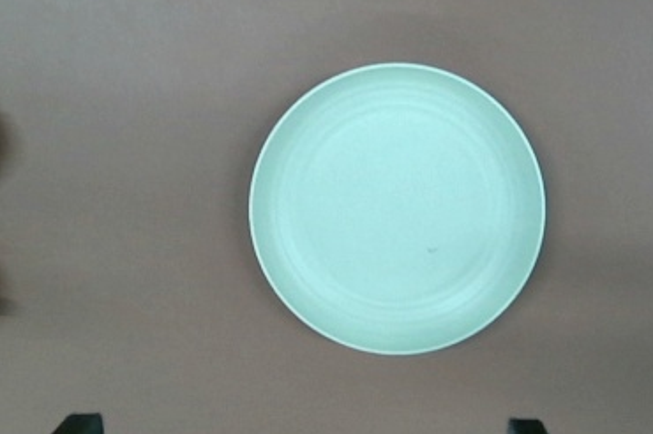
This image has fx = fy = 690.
camera to the green plate @ (397, 210) distance pls
Options: 54.7 cm | 92.5 cm
Answer: 54.7 cm
Looking at the green plate @ (397, 210), how wide is it?
Options: 33.6 cm | 10.7 cm | 22.9 cm | 15.6 cm
Answer: 22.9 cm
